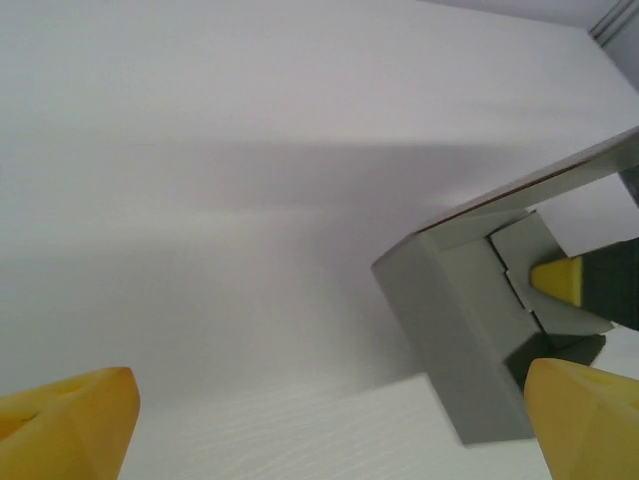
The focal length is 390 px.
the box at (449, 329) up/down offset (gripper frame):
down by 50 millimeters
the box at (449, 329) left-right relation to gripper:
right
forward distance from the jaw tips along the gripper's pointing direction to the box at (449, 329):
83 millimeters
